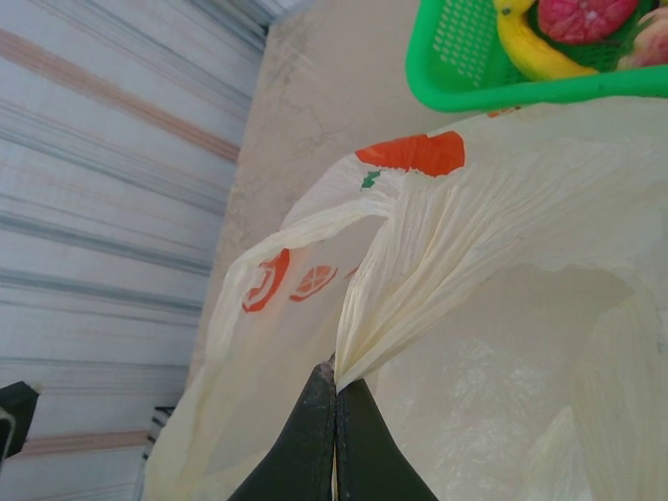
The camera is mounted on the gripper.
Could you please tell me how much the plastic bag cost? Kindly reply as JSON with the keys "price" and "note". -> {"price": null, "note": "The photo doesn't show what the bag cost, so I can't tell."}
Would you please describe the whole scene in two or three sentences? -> A dark gripper is holding part of a thin, whitish plastic bag with red-orange printing on it. Behind the bag is a bright green basket with a yellow banana-shaped item and some reddish, fruit-like items, resting on a beige surface. Pale, folded fabric that looks like a curtain hangs along the left side.
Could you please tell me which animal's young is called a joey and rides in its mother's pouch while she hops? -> That would be the kangaroo, though wallabies also hop and carry joeys.
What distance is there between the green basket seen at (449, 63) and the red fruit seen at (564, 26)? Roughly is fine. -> The straight-line distance between the green basket seen at (449, 63) and the red fruit seen at (564, 26) is 9 cm.
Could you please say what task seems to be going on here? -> The gripper seems to be grasping and handling a plastic bag, perhaps to open or move it.
